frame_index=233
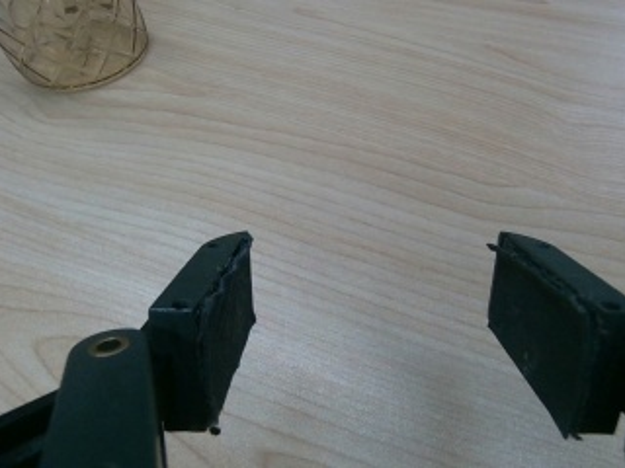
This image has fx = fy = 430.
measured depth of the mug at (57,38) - 21.2 cm
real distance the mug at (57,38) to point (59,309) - 13.8 cm
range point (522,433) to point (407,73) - 17.4 cm
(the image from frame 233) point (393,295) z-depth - 15.1 cm
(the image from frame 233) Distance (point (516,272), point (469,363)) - 6.0 cm
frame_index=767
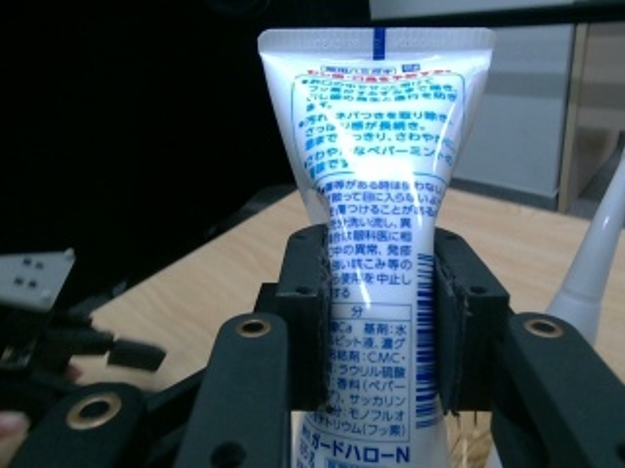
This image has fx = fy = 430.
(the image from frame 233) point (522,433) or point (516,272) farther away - Point (522,433)
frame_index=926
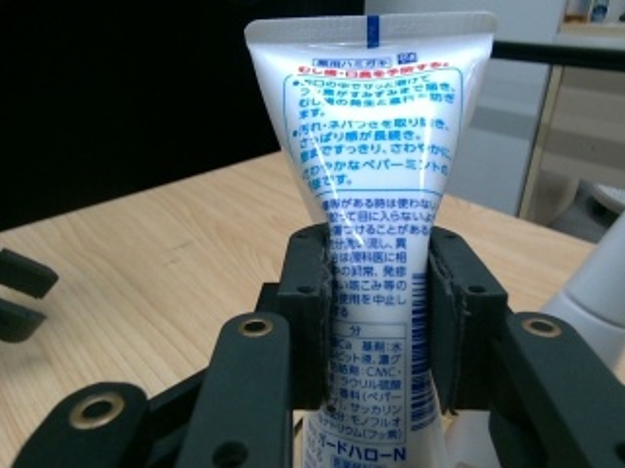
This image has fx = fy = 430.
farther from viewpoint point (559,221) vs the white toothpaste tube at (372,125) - Point (559,221)
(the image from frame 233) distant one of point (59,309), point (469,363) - Point (59,309)
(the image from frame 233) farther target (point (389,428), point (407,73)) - Point (407,73)
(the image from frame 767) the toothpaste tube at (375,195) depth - 9.0 cm
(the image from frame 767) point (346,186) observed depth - 9.3 cm
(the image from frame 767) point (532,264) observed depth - 39.3 cm
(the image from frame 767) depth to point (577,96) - 119.8 cm
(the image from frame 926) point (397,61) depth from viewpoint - 9.6 cm
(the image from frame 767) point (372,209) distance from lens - 9.0 cm
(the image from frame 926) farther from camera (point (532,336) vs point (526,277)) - Point (526,277)
